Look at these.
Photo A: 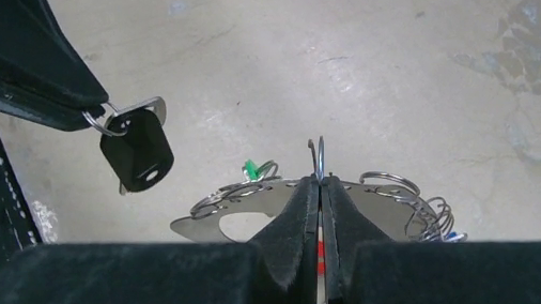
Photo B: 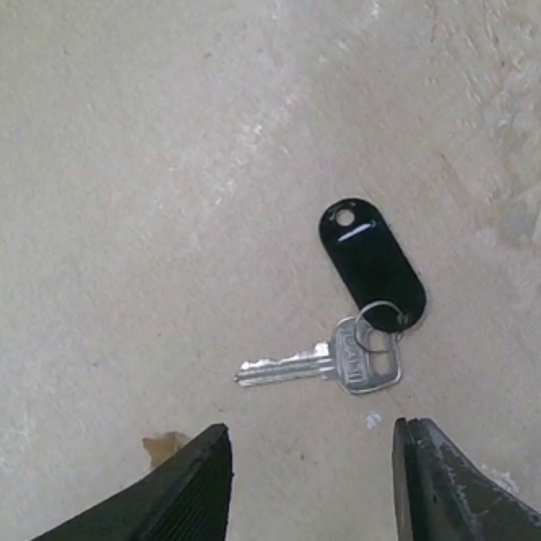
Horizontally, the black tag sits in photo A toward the left.
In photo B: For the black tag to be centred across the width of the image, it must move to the left.
